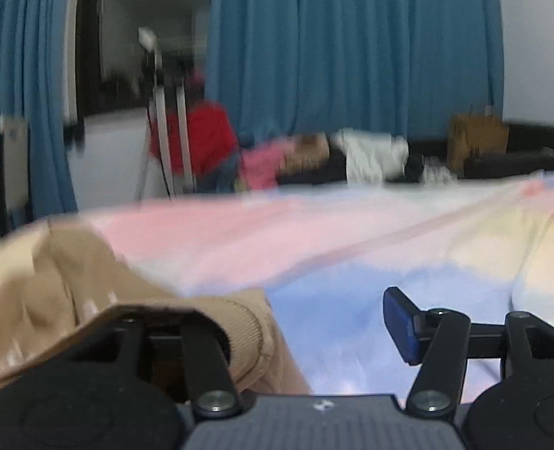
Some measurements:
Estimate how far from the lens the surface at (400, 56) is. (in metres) 1.587
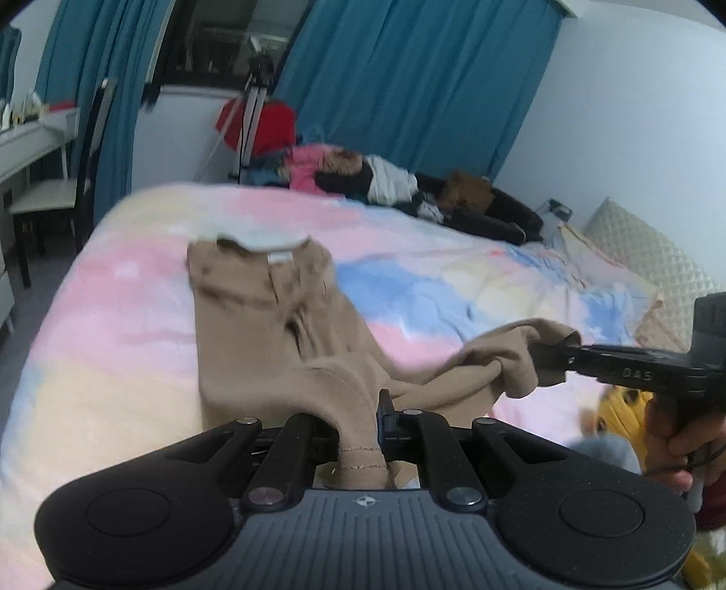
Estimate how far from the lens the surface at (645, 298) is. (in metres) 1.164
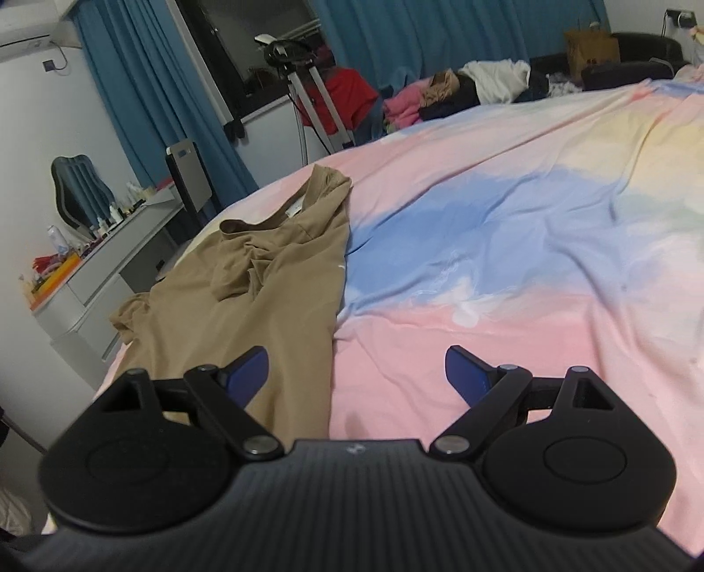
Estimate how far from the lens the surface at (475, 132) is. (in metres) 0.506
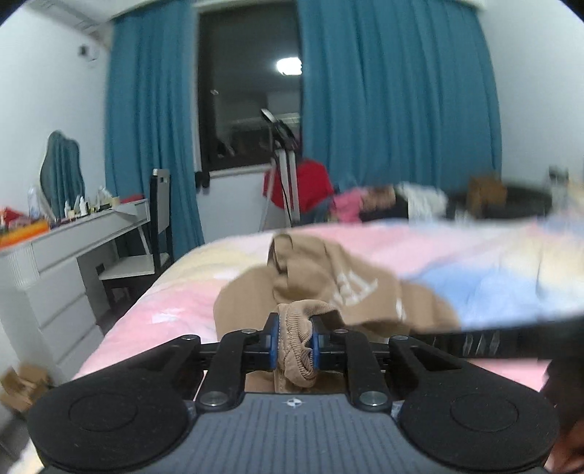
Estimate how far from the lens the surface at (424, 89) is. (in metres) 1.510
